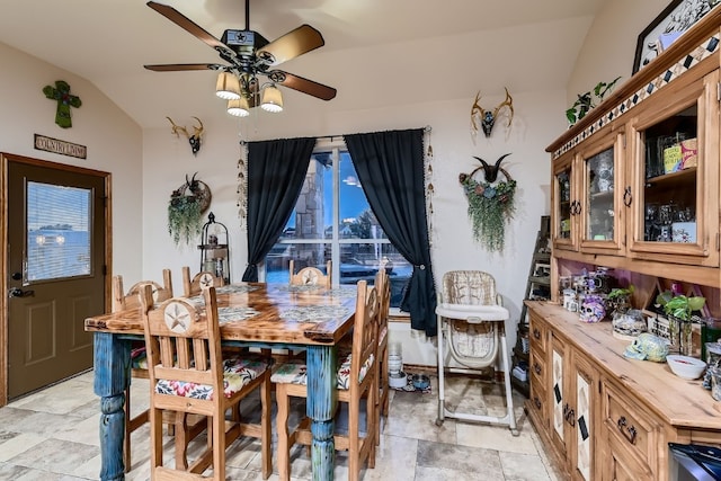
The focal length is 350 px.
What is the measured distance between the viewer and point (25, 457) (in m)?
2.23

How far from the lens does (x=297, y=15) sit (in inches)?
105

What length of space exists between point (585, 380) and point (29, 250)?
14.5ft

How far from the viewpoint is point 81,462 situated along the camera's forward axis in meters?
2.18

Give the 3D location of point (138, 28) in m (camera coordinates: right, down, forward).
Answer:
(-1.87, -1.78, 2.91)

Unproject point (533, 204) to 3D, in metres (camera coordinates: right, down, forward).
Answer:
(1.68, -0.35, 3.37)

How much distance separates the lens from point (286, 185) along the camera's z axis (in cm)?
391

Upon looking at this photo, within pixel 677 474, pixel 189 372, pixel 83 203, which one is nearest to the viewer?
pixel 677 474

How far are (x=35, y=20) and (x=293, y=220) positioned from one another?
272 centimetres

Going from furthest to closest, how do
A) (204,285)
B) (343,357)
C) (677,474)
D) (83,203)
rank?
(83,203)
(204,285)
(343,357)
(677,474)

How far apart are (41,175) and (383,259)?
342 cm

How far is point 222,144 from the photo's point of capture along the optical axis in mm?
4199

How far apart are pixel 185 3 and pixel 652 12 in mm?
3059

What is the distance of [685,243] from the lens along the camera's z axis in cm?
129

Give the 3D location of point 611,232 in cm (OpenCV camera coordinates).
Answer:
(132, -4, 183)

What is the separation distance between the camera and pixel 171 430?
251 centimetres

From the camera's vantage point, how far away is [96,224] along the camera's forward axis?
12.5ft

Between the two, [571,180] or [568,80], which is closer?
[571,180]

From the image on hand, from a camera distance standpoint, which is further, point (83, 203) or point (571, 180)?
point (83, 203)

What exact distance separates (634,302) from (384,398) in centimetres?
180

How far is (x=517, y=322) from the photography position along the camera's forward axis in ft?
11.2

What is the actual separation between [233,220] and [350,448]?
3077 millimetres

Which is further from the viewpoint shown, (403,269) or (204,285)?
(403,269)
